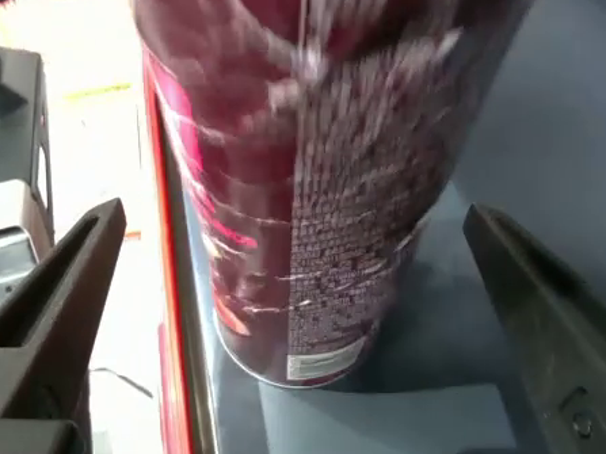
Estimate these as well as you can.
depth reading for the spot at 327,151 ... 73 millimetres
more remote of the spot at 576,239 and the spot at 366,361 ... the spot at 576,239
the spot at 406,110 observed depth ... 70 millimetres
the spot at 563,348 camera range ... 85 millimetres
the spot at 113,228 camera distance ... 108 millimetres
